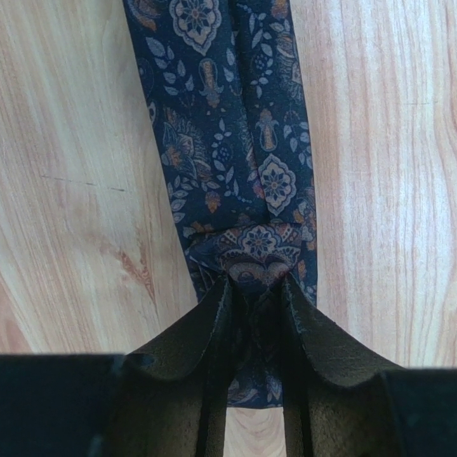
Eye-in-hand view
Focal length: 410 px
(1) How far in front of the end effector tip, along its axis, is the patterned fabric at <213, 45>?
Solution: 44 millimetres
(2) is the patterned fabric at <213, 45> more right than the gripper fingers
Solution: no
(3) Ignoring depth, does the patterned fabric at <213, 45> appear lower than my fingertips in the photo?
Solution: no
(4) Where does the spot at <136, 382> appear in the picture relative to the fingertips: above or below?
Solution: below
